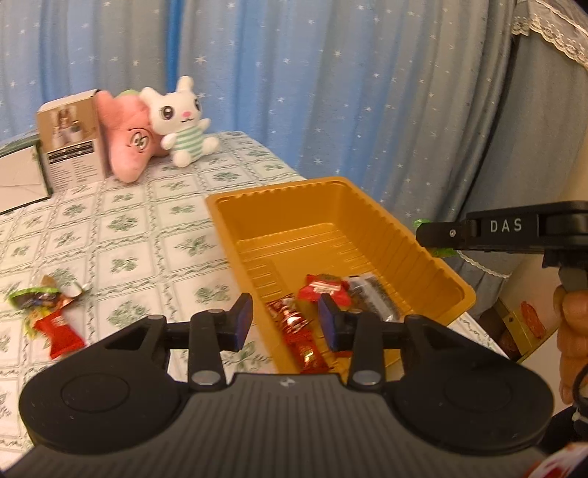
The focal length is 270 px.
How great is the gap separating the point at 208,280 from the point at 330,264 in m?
0.156

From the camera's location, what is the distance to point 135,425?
39 millimetres

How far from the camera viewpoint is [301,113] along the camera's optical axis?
0.825m

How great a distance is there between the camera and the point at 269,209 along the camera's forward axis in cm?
37.4

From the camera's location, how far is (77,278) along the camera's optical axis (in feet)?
0.918

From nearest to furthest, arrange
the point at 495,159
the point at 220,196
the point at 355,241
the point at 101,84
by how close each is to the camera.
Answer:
the point at 220,196, the point at 355,241, the point at 101,84, the point at 495,159

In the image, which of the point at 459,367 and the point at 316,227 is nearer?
the point at 459,367

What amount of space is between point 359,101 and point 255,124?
350mm

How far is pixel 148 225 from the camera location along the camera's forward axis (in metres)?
0.374

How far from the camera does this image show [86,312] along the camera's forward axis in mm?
245

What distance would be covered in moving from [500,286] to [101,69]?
1746mm

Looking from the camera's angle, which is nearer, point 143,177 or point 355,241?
point 355,241

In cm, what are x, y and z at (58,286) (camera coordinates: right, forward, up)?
(-29.6, 25.9, -7.0)

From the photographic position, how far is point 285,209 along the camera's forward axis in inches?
15.15

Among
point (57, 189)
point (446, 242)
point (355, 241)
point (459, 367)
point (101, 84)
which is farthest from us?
point (101, 84)

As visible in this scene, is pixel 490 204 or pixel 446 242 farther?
pixel 490 204

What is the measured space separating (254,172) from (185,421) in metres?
0.517

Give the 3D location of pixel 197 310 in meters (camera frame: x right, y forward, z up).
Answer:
(-0.096, 0.276, -0.083)

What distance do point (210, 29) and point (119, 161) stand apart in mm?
419

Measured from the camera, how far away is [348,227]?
0.396m

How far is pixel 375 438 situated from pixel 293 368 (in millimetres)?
145

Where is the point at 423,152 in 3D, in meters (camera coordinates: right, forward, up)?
(0.546, 0.974, 0.321)

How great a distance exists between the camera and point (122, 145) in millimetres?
458
